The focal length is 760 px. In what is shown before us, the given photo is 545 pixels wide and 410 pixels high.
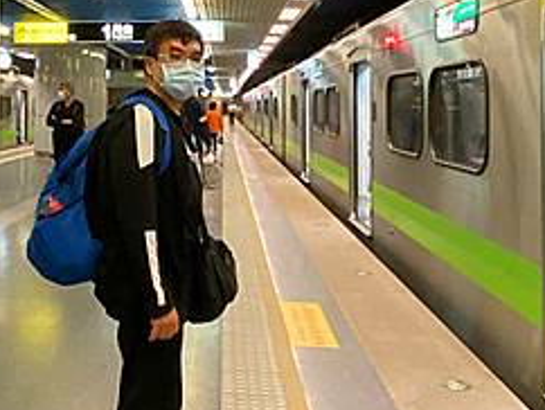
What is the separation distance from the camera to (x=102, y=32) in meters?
14.7

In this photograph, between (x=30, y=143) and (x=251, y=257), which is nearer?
(x=251, y=257)

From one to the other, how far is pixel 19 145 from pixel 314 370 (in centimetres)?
2115

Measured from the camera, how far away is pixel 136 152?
2151mm

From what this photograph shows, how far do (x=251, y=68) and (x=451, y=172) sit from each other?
31077mm

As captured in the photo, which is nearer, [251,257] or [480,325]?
[480,325]

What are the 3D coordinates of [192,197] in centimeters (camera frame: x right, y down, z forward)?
(-24, -2, 228)

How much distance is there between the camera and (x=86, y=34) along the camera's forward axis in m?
14.6

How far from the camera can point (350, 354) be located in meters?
4.27

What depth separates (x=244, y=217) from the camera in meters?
8.97

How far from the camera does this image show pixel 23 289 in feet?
17.7

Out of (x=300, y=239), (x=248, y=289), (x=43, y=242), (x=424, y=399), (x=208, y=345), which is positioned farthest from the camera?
(x=300, y=239)

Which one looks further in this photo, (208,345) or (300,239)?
(300,239)

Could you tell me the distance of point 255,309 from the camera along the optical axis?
5.04m

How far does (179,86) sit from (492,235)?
225 centimetres

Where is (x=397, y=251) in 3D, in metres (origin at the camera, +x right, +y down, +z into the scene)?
(0.97, 0.34, 6.59)

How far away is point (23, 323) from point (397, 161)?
336cm

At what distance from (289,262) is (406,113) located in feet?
5.14

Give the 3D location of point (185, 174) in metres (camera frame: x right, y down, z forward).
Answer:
(-0.26, -0.09, 2.28)

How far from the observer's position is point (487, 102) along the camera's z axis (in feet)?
13.9

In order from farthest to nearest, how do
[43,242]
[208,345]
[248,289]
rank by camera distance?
[248,289] > [208,345] > [43,242]

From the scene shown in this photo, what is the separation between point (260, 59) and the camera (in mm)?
28519

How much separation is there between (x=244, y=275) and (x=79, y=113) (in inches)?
208
